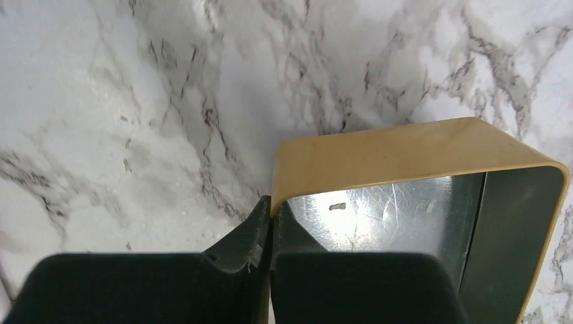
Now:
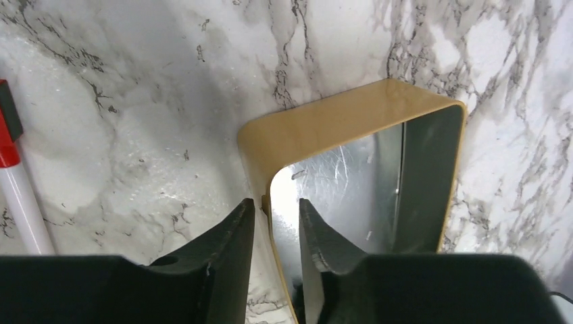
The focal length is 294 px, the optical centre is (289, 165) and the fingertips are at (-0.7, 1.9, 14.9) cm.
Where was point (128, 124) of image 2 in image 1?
[74, 224]
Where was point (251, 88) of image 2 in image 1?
[178, 188]
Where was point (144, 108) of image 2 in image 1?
[86, 211]
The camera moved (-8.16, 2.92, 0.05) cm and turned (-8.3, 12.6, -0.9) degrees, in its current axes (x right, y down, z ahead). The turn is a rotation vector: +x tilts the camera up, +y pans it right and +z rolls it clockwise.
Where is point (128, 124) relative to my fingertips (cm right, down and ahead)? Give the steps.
Same point in image 1: (74, 224)
Lens distortion: small
Without the rotation = (74, 224) rotated by (8.3, -12.6, 0.9) degrees = (-41, 184)
Shift in x = -41 − 128 = -169 px
Pixels from centre = -41 − 289 = -330 px
Depth = (focal length × move right − pixels from centre × move ahead) ÷ shift = (294 × (-8.16) − (-330) × 0.05) ÷ (-169) = (-2399.04 − (-16.5)) ÷ (-169) = -2382.54 ÷ (-169) = 14.1 cm
Right of the camera = (x − centre x) × depth ÷ focal length = (128 − 289) × 14.1 ÷ 294 = -7.7 cm
Down from the camera = (y − centre y) × depth ÷ focal length = (124 − 165) × 14.1 ÷ 294 = -2.0 cm
From the fingertips = (right, down, depth) − fingertips = (-7.7, -2.0, 14.1) − (-0.7, 1.9, 14.9) = (-7.0, -3.9, -0.8) cm
Between the fingers? no
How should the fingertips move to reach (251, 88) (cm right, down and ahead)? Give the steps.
Same point in image 1: (178, 188)
Lens distortion: small
Without the rotation = (178, 188) rotated by (8.3, -12.6, 0.9) degrees = (96, 143)
Shift in x = 96 − 251 = -155 px
Pixels from centre = 96 − 289 = -193 px
Depth = (focal length × move right − pixels from centre × move ahead) ÷ shift = (294 × (-8.16) − (-193) × 0.05) ÷ (-155) = (-2399.04 − (-9.65)) ÷ (-155) = -2389.39 ÷ (-155) = 15.4 cm
Right of the camera = (x − centre x) × depth ÷ focal length = (251 − 289) × 15.4 ÷ 294 = -2.0 cm
Down from the camera = (y − centre y) × depth ÷ focal length = (88 − 165) × 15.4 ÷ 294 = -4.0 cm
From the fingertips = (right, down, depth) − fingertips = (-2.0, -4.0, 15.4) − (-0.7, 1.9, 14.9) = (-1.3, -5.9, 0.5) cm
Between the fingers? no
